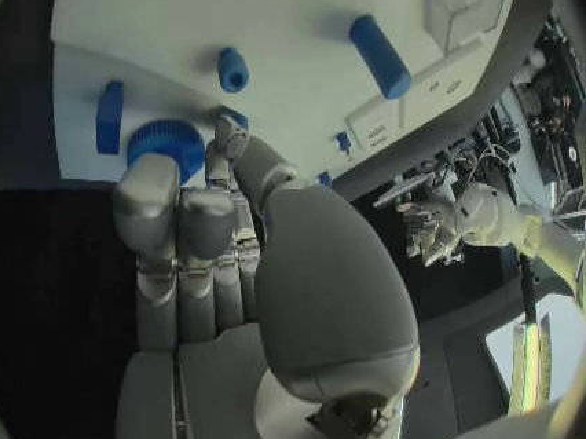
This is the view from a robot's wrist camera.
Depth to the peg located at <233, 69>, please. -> 6.4 cm
